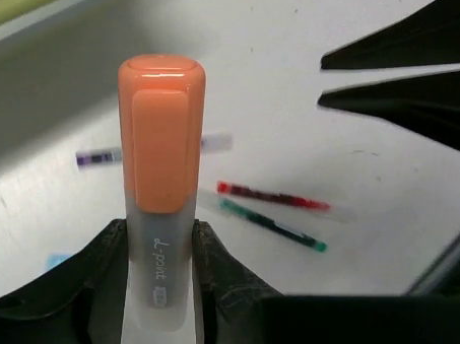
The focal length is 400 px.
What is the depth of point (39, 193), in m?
0.32
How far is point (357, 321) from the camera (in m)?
0.03
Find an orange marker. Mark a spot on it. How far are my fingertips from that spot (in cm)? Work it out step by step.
Where the fingertips would meet: at (160, 230), depth ~ 14.9 cm
Orange marker: at (160, 85), depth ~ 9.7 cm
Forward = object depth - fingertip depth = 9.7 - 14.9 = -5.2 cm
Right of the fingertips ~ 0.2 cm
Down from the fingertips ~ -4.1 cm
Distance = sqrt(forward**2 + right**2 + down**2) = sqrt((-5.2)**2 + 0.2**2 + (-4.1)**2) = 6.6 cm
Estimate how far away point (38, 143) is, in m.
0.33
